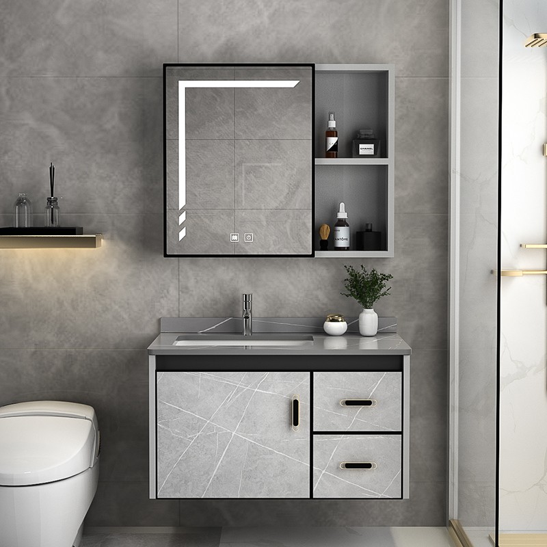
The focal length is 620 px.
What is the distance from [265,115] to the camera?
234cm

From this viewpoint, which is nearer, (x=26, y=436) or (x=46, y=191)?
(x=26, y=436)

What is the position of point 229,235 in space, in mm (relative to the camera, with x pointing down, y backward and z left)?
(-145, -2377, 169)

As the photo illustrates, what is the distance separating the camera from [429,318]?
2510 millimetres

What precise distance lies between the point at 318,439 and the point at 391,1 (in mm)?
1703

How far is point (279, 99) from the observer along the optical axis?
234cm

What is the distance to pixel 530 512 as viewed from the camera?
227 cm

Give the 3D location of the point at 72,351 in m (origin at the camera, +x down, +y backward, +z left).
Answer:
(0.32, -2.51, 0.82)

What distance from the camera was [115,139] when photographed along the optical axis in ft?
8.09

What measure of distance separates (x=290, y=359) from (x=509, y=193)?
1.00m

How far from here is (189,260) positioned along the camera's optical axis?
8.21 ft

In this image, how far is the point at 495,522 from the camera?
179 centimetres

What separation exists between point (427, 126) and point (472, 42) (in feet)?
1.33

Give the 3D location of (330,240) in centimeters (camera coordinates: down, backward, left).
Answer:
(-13, -248, -23)

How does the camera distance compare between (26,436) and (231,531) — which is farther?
(231,531)

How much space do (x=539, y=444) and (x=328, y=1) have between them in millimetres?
1872

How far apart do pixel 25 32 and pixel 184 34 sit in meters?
0.62

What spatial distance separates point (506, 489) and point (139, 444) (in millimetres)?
1422

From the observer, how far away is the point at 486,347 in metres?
1.96

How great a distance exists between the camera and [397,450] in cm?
214
